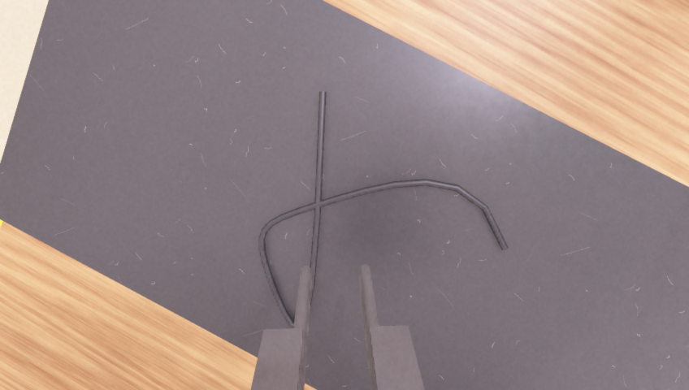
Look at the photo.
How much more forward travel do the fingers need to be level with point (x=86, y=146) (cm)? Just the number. 9.7
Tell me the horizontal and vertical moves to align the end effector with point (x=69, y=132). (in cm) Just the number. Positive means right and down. [-18.3, -4.7]
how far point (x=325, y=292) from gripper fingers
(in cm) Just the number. 7.0
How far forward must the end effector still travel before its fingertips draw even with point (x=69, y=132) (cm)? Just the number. 10.1
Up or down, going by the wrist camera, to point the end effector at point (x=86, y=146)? up
